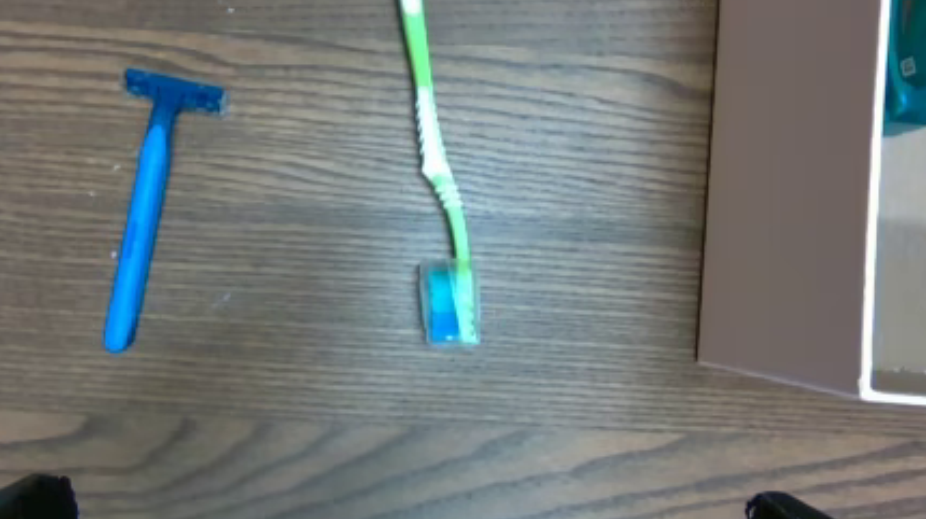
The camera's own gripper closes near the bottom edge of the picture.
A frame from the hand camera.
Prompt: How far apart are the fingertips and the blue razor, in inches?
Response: 9.0 in

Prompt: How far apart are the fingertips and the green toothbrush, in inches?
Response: 7.7 in

